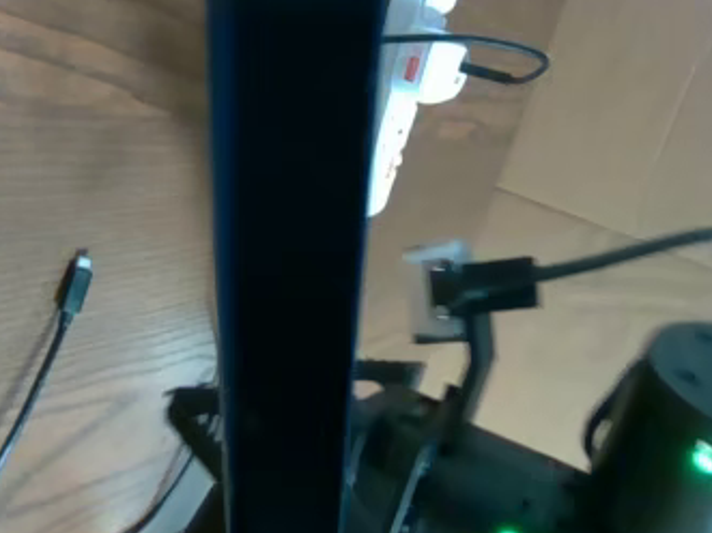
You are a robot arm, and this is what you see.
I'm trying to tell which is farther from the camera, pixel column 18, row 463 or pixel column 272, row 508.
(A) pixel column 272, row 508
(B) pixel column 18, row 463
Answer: (B)
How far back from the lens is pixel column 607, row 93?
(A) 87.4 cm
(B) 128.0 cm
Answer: (A)
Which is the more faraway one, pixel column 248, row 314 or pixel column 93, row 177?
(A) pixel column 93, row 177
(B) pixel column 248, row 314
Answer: (A)
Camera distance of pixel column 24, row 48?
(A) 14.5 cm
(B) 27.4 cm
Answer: (B)
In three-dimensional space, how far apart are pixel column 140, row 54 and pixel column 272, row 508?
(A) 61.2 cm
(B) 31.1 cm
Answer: (B)
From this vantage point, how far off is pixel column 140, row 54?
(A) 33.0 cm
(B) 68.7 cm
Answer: (A)
